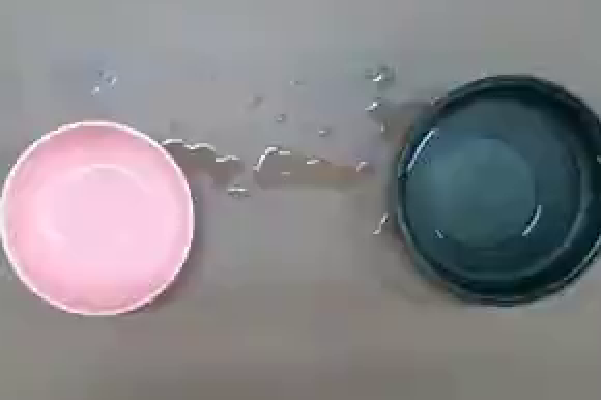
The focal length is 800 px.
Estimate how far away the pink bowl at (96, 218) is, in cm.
56.7
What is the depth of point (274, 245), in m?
0.603
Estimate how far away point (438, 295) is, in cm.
60.3
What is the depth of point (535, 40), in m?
0.583
